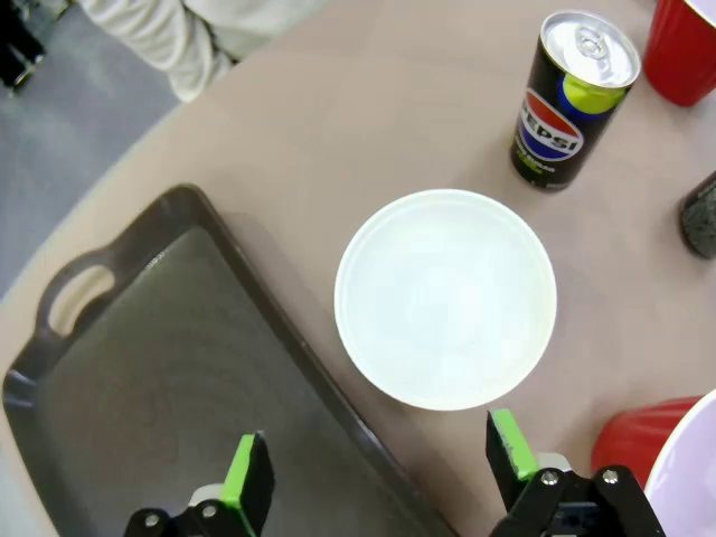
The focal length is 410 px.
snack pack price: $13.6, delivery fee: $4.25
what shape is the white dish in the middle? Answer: round
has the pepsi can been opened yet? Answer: no, its tab still looks sealed shut.
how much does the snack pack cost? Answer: the snack pack costs $13.6.
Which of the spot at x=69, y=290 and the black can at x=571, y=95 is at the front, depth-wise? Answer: the black can at x=571, y=95
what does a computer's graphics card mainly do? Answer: renders images for the display
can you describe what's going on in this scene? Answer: a robot gripper with green-tipped fingers is reaching over a beige table. on the table there's a dark tray with a handle, a round white dish, a pepsi can and some red cups. part of someone in light clothing and a grey floor show up in the top left.
